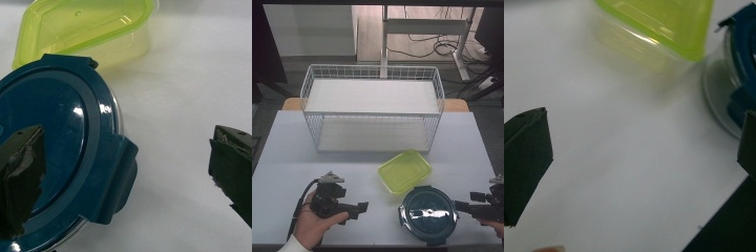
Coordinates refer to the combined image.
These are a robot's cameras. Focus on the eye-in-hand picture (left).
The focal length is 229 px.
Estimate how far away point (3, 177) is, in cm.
6.5
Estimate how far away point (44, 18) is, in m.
0.261
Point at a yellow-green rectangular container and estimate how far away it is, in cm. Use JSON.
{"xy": [88, 28], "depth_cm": 22.0}
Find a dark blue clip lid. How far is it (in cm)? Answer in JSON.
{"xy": [63, 147], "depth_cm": 14.6}
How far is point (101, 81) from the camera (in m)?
0.156
